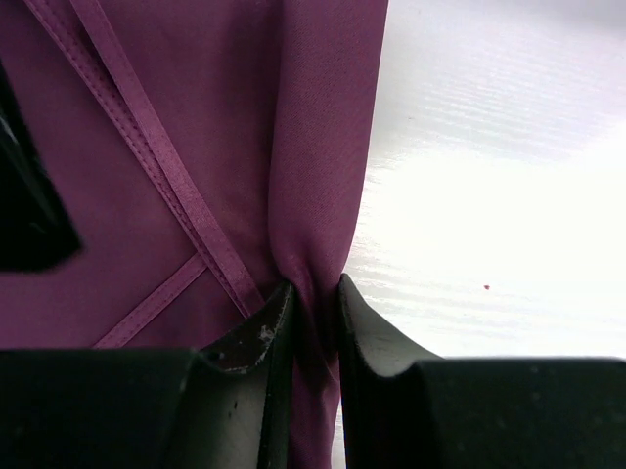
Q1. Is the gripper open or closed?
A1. Closed on the fabric

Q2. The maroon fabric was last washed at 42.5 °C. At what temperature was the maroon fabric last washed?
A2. 42.5 °C

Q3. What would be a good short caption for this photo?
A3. Gripper pinching the edge of a maroon garment

Q4. Is the cloth located at 197,117 sitting left or right of the fingertips?
A4. Left

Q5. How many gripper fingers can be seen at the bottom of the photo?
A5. There are two gripper fingers.

